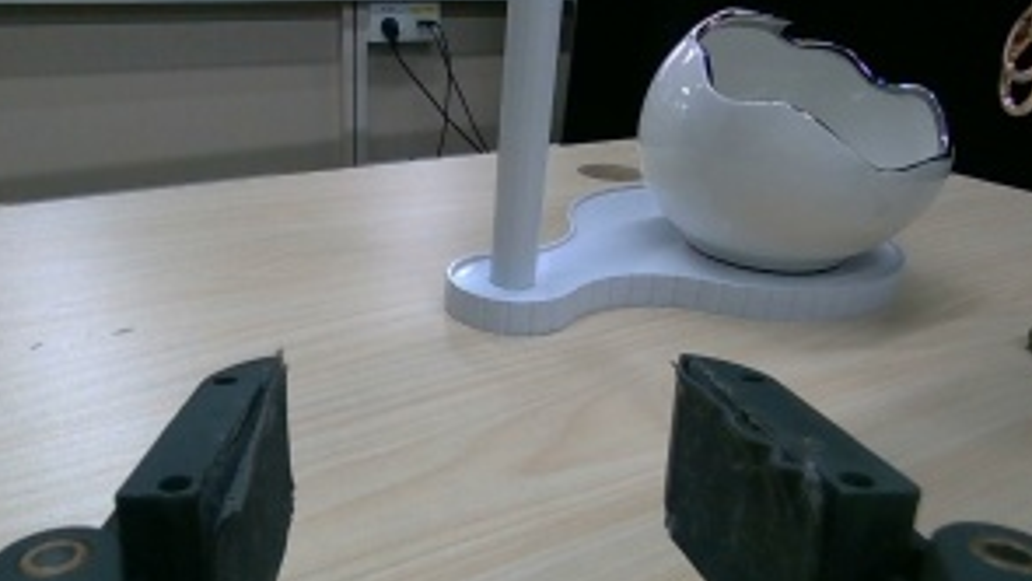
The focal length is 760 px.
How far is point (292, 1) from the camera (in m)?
1.459
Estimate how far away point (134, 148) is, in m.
1.446
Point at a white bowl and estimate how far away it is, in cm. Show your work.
Location: (795, 155)
Endpoints: (649, 91), (910, 217)
Apparent span = √((910 - 649)² + (217 - 91)²) = 290 px
Real span ≈ 12.3 cm
Distance = focal length × real span / apparent span = 760 × 12.3 / 290 = 32.2 cm
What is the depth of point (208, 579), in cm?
7.0
